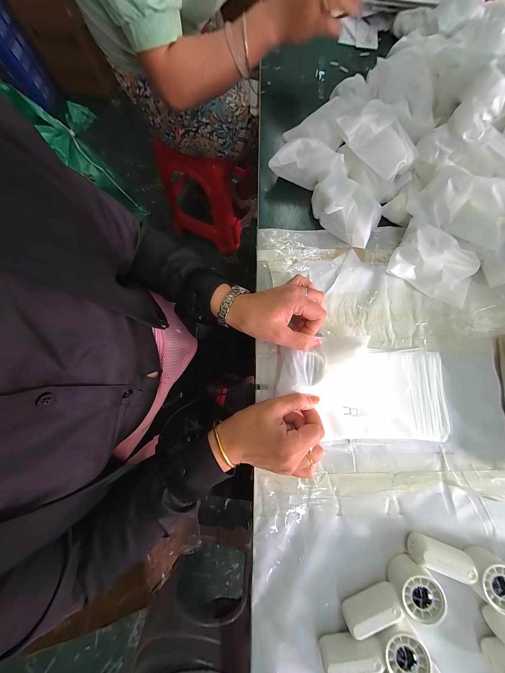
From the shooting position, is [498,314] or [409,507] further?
[498,314]

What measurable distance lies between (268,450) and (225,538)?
0.809 m

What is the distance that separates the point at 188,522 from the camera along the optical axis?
26.49 inches

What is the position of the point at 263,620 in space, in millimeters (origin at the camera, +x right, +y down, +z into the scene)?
(13, 342, 273)

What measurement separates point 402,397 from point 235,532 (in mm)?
828

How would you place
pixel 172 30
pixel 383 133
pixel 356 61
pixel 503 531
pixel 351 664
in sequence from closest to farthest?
1. pixel 351 664
2. pixel 503 531
3. pixel 383 133
4. pixel 172 30
5. pixel 356 61

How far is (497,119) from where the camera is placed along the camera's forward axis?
0.309 m

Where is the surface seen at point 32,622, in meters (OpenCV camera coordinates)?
(-0.196, 0.256, 0.202)

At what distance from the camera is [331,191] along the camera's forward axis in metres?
0.343

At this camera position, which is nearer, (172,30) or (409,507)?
(409,507)

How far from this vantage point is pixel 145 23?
14.80 inches

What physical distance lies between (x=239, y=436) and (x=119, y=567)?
0.606ft

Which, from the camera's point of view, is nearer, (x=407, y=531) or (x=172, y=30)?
(x=407, y=531)

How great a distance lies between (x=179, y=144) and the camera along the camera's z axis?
0.684 metres

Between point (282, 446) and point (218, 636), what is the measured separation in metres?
0.660

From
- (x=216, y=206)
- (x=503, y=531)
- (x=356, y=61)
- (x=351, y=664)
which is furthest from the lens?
(x=216, y=206)

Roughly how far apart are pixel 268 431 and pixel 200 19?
85.8 cm

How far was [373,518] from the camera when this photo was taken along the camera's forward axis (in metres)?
0.291

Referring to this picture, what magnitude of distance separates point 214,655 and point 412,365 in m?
0.747

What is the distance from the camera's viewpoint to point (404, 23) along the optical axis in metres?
0.458

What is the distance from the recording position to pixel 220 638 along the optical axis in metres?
0.527

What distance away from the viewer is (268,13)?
38.3 centimetres

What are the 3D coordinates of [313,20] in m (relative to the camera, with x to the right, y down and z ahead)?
(0.099, -0.511, 0.366)
